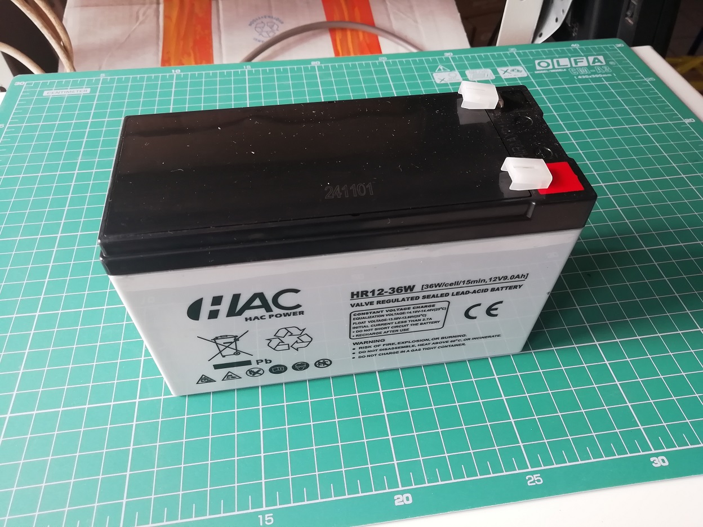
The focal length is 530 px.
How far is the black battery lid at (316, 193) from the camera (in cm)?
18.0
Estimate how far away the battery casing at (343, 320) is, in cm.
21.5
